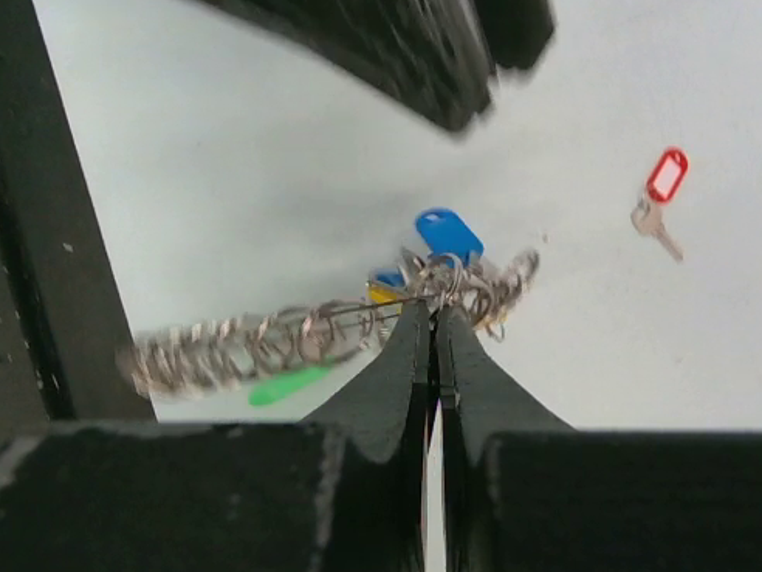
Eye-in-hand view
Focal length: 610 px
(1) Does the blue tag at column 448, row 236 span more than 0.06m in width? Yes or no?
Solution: No
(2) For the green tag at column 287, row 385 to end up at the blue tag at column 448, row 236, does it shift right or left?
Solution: Right
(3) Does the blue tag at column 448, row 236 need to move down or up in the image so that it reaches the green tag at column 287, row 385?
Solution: Down
